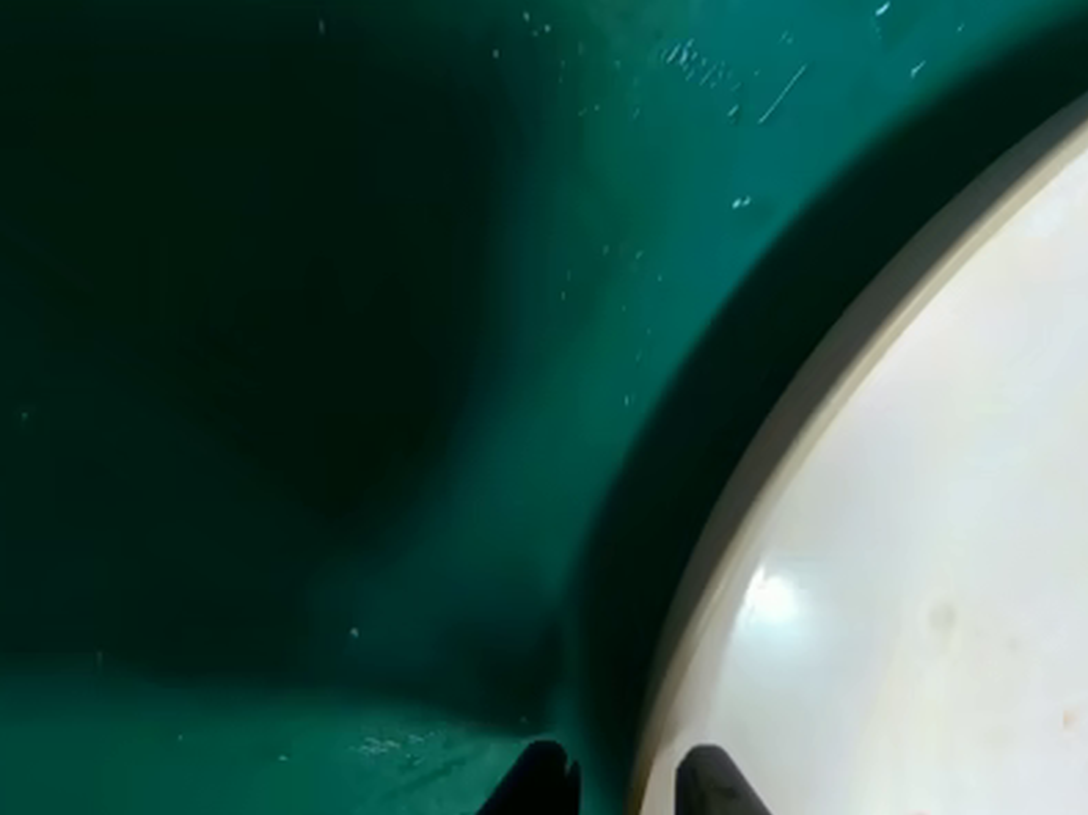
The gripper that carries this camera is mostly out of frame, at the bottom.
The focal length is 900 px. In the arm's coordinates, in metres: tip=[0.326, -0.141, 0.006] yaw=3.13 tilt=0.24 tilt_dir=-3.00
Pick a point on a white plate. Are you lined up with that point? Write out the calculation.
White plate: pixel (1083, 684)
Going straight down, the gripper lands at: (598, 720)
Error right in the picture ≈ 0.066 m
Error up in the picture ≈ -0.003 m
Picture right, in the arm's axes = (cos(yaw), sin(yaw)) = (cos(3.13), sin(3.13)) = (-1.000, 0.012)
Picture up, in the arm's axes = (-sin(yaw), cos(yaw)) = (-0.012, -1.000)
Move = error right × picture right + error up × picture up = 0.066 × (-1.000, 0.012) + (-0.003) × (-0.012, -1.000) = (-0.066, 0.004) m
Goal = tip + move = (0.326, -0.141) + (-0.066, 0.004) = (0.260, -0.137) m
Distance to move = √((-0.066)² + 0.004²) = 0.066 m
Lined up (within 0.02 m)? 0.066 ≥ 0.02, so no
